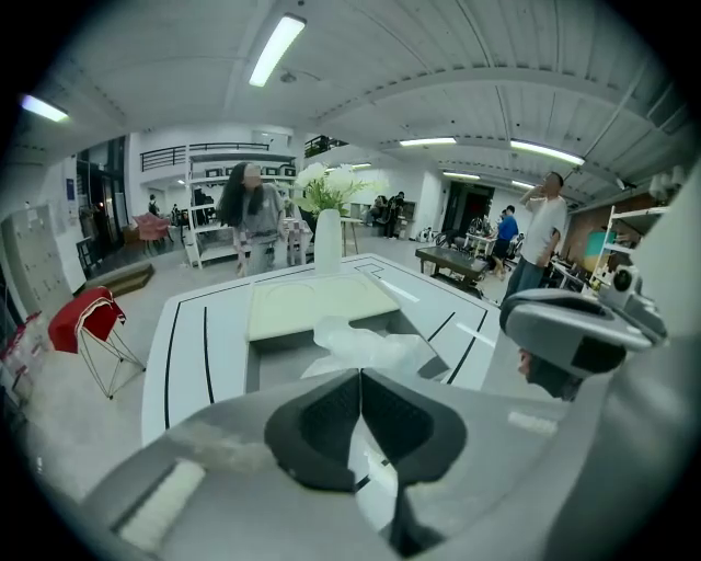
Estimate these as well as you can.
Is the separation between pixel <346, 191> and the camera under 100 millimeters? no
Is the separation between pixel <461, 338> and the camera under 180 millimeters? no
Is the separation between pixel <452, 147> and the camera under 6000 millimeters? yes
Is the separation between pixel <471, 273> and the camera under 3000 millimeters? yes
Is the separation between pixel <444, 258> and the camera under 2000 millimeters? yes
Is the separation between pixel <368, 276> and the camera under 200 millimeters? no
